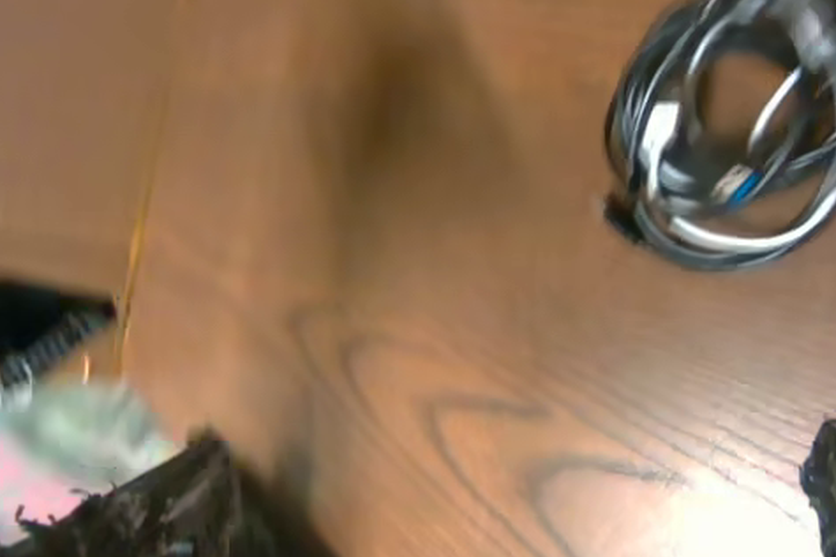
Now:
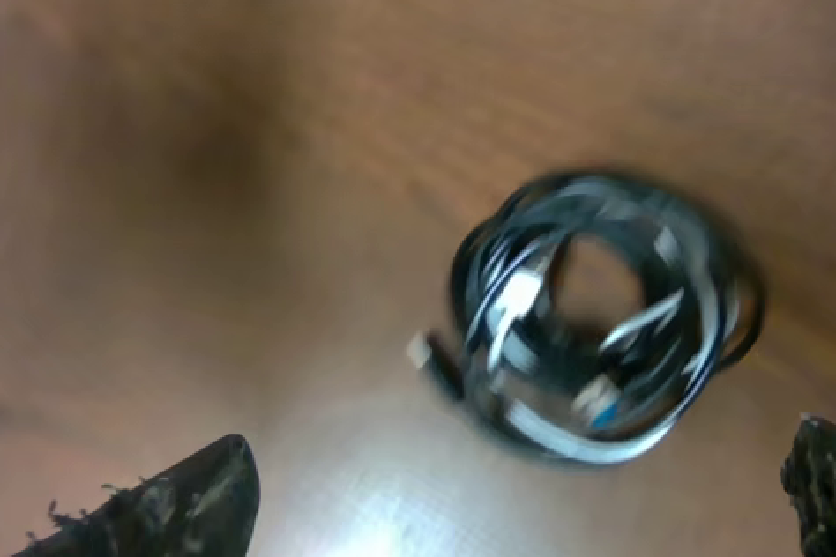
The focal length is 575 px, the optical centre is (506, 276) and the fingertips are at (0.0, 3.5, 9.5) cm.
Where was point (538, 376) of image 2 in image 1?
[695, 190]
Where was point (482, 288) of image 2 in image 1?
[626, 132]
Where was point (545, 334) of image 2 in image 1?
[696, 153]
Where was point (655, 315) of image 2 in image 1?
[779, 99]
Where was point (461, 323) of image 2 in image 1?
[619, 170]
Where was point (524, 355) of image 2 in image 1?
[681, 178]
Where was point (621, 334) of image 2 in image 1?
[760, 126]
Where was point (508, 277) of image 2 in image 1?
[647, 114]
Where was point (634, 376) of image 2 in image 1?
[770, 156]
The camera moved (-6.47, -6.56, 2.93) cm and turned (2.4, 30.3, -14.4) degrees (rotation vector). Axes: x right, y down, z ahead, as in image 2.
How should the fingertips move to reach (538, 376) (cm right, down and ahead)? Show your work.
In image 1: (695, 190)
Lens distortion: small
With the camera's turn undone = (695, 190) rotated by (-2.4, -30.3, 14.4) degrees = (398, 227)
Disparity in y = 227 - 376 = -149 px
Pixels from centre = 227 - 276 = -49 px
Depth = (focal length * move down - pixels from centre * move ahead) / disparity = (575 * (-6.56) - (-49) * 2.93) / (-149) = (-3772 - (-143.57)) / (-149) = -3628.43 / (-149) = 24.4 cm
Right of the camera = (x - centre x) * depth / focal length = (538 - 506) * 24.4 / 575 = 1.4 cm
Down from the camera = (y - centre y) * depth / focal length = (376 - 276) * 24.4 / 575 = 4.2 cm
From the fingertips = (right, down, depth) - fingertips = (1.4, 4.2, 24.4) - (0.0, 3.5, 9.5) = (1.4, 0.7, 14.9) cm
Between the fingers? no
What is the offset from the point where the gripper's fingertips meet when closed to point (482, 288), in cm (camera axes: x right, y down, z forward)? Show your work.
In image 1: (626, 132)
Lens distortion: small
With the camera's turn undone = (626, 132) rotated by (-2.4, -30.3, 14.4) degrees = (348, 151)
Disparity in y = 151 - 288 = -137 px
Pixels from centre = 151 - 276 = -125 px
Depth = (focal length * move down - pixels from centre * move ahead) / disparity = (575 * (-6.56) - (-125) * 2.93) / (-137) = (-3772 - (-366.25)) / (-137) = -3405.75 / (-137) = 24.9 cm
Right of the camera = (x - centre x) * depth / focal length = (482 - 506) * 24.9 / 575 = -1.0 cm
Down from the camera = (y - centre y) * depth / focal length = (288 - 276) * 24.9 / 575 = 0.5 cm
From the fingertips = (right, down, depth) - fingertips = (-1.0, 0.5, 24.9) - (0.0, 3.5, 9.5) = (-1.0, -3.0, 15.4) cm
Between the fingers? no
